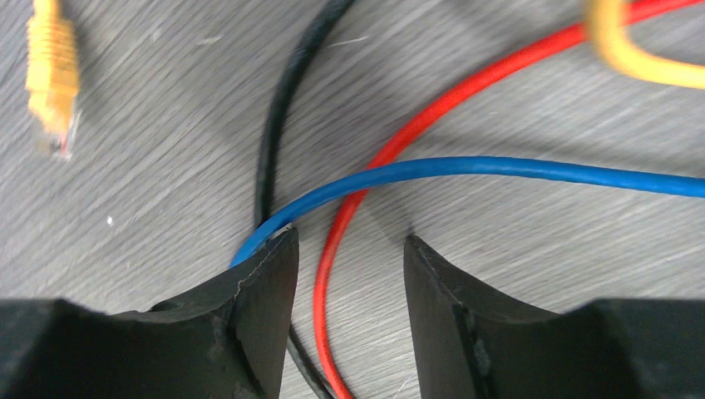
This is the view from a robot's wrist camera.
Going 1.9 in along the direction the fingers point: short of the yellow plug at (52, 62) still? No
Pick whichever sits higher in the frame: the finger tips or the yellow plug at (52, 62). In the frame, the yellow plug at (52, 62) appears higher than the finger tips.
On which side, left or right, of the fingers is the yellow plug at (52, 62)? Left, that's it.
